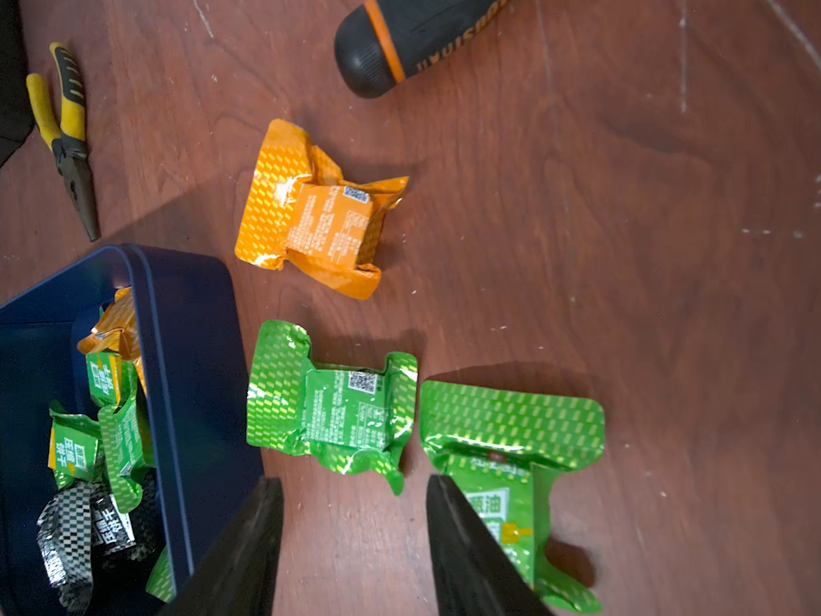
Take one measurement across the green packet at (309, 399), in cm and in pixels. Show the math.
True size: about 7.8 cm
Edge pixels: (249, 384), (412, 426)
Size in the image = sqrt((412 - 249)^2 + (426 - 384)^2) = 168 px
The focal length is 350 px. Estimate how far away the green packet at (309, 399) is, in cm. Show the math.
Depth = focal length * true size / size in the image = 350 * 7.8 / 168 = 16.2 cm
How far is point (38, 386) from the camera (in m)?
0.26
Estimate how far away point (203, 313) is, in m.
0.19
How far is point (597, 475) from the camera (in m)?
0.13
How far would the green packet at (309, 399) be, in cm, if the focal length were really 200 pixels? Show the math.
Depth = focal length * true size / size in the image = 200 * 7.8 / 168 = 9.3 cm
